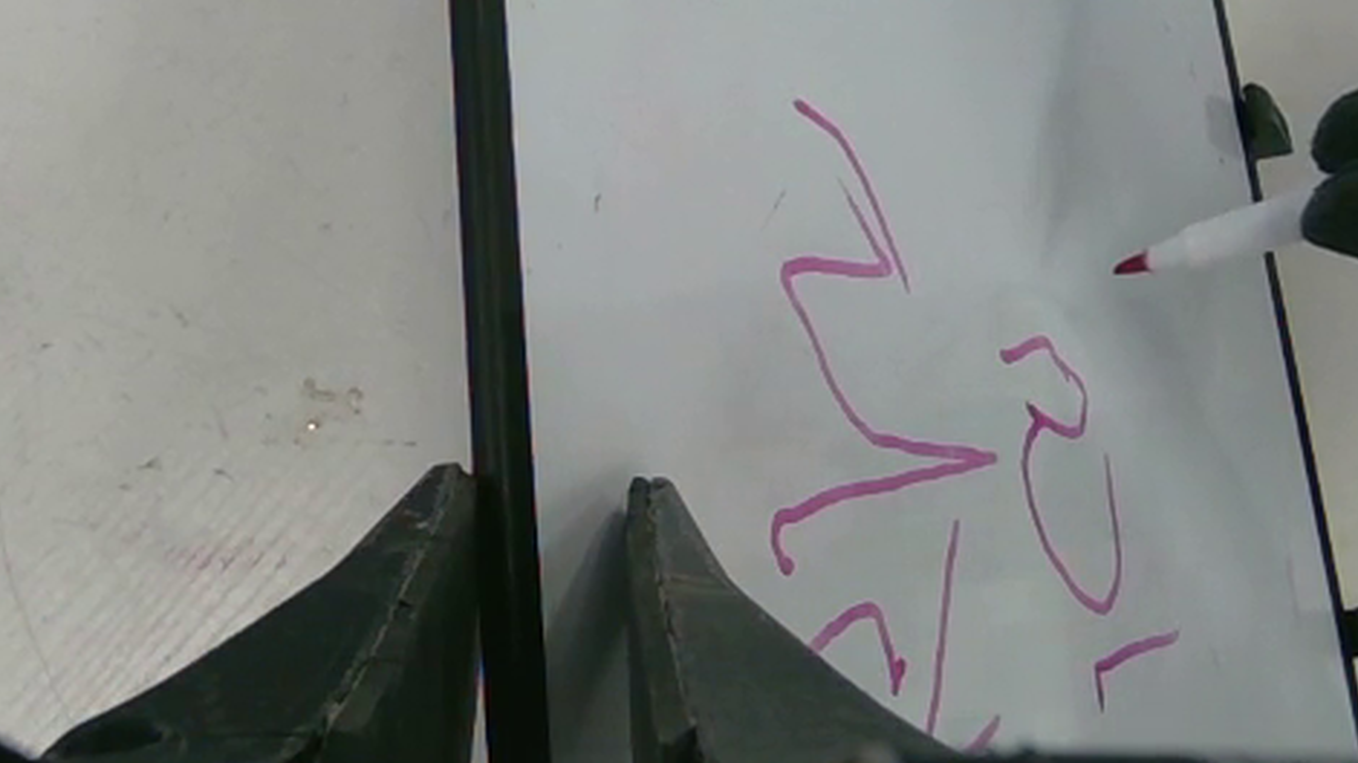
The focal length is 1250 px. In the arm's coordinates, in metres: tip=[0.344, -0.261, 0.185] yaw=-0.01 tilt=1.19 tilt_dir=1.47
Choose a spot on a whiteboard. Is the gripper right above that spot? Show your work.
Whiteboard: pixel (868, 62)
Spot straight below the gripper: (550, 501)
Gap right in the picture ≈ 0.057 m
Gap up in the picture ≈ 0.081 m
Picture right, in the arm's axes = (cos(yaw), sin(yaw)) = (cos(-0.01), sin(-0.01)) = (1.000, -0.010)
Picture up, in the arm's axes = (-sin(yaw), cos(yaw)) = (0.010, 1.000)
Move = gap right × picture right + gap up × picture up = 0.057 × (1.000, -0.010) + 0.081 × (0.010, 1.000) = (0.058, 0.080) m
Target = tip + move = (0.344, -0.261) + (0.058, 0.080) = (0.402, -0.181) m
Length of the move = √(0.058² + 0.080²) = 0.099 m
Lined up (within 0.02 m)? 0.099 ≥ 0.02, so no
